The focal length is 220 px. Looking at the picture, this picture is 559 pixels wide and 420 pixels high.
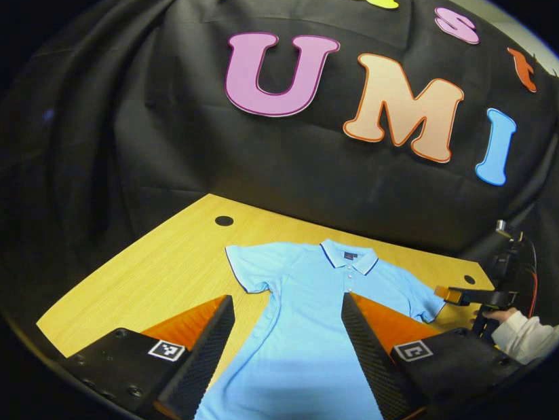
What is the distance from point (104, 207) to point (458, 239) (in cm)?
136.1

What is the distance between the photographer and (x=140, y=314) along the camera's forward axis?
27.6 cm

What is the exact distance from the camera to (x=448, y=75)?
1.141 ft

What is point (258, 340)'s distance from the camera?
11.54 inches

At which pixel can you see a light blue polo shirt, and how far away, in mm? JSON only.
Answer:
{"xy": [298, 325], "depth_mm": 333}

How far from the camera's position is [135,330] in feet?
0.80

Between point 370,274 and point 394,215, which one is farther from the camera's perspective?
point 394,215

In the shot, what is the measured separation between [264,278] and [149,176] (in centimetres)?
62.0

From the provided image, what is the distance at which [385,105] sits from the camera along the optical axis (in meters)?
0.46

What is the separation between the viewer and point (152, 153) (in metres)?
0.67

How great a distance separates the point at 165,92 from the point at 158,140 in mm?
197

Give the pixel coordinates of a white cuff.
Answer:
(526, 336)

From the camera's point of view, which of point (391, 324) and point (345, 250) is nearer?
point (391, 324)

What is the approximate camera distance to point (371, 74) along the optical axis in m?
0.42

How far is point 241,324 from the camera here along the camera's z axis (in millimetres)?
317

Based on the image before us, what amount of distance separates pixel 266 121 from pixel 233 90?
0.500 ft

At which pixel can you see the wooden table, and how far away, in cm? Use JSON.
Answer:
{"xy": [155, 272], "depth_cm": 37.8}

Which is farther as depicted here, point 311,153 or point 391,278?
point 311,153

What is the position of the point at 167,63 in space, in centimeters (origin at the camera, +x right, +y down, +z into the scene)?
(-39.1, -56.0, 50.2)

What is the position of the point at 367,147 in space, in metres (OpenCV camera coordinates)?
(0.234, -0.191, 0.525)
